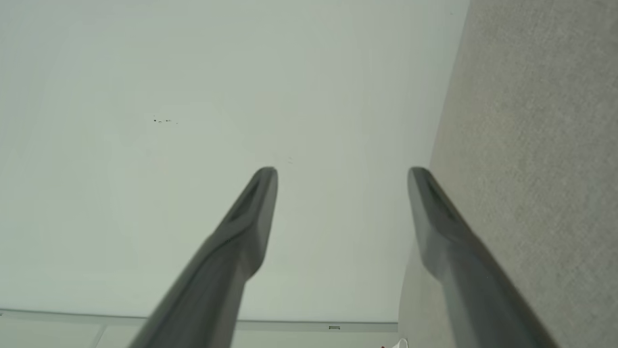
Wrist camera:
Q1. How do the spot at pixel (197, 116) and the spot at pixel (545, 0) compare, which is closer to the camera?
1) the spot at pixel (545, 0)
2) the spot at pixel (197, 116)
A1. 1

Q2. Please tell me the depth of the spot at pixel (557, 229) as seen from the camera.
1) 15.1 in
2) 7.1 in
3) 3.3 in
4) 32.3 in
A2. 2

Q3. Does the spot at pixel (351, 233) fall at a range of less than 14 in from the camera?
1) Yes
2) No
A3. 2

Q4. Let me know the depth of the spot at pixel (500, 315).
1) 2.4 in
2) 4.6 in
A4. 1

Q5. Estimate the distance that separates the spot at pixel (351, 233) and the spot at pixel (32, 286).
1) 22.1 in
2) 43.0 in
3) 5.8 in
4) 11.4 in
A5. 2

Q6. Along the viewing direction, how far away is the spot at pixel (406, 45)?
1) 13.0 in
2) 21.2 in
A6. 2

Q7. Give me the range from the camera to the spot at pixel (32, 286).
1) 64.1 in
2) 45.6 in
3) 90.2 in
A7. 2

